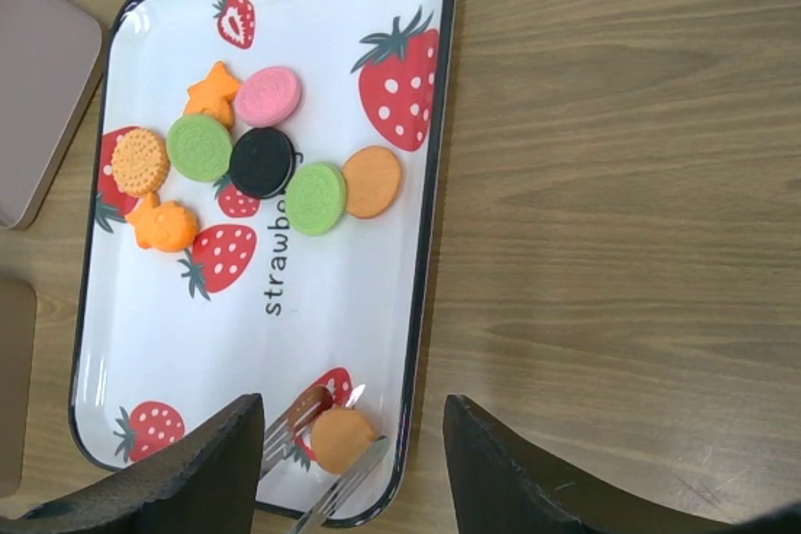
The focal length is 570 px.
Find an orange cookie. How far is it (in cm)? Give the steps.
Pixel: (372, 173)
Opposite edges: (370, 148), (378, 215)
Span in pixels = sqrt((378 - 370)^2 + (215 - 148)^2) = 67 px
Actual span ≈ 4.0 cm
Depth = focal length * actual span / span in pixels = 570 * 4.0 / 67 = 34.0 cm
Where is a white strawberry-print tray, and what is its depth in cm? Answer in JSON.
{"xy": [266, 309], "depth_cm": 37.1}
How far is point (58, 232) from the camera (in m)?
0.458
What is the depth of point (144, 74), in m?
0.417
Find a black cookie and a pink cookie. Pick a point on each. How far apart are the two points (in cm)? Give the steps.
Black cookie: at (263, 161), depth ≈ 36.4 cm
Pink cookie: at (269, 96), depth ≈ 36.3 cm
Difference across the image ≈ 4.2 cm
Depth difference = 36.4 - 36.3 = 0.1 cm
Straight-line distance = sqrt(difference across the image^2 + depth difference^2) = sqrt(4.2^2 + 0.1^2) = 4.2 cm
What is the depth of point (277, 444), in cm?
35.8
